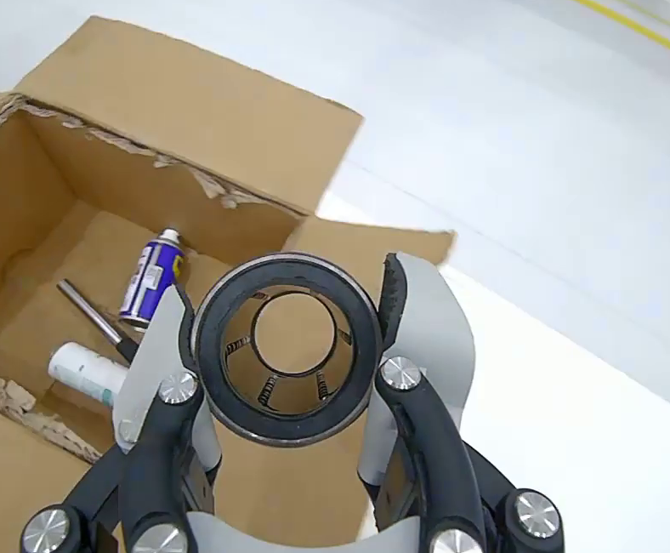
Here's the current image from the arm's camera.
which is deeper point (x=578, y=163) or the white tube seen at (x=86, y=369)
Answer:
point (x=578, y=163)
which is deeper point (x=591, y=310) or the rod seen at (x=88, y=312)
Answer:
point (x=591, y=310)
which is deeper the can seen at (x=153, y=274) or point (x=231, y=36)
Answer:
point (x=231, y=36)
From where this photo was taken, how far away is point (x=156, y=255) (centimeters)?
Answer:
43.5 cm
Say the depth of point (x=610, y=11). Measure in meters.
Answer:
2.203 m
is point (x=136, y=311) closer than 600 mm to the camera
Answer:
yes
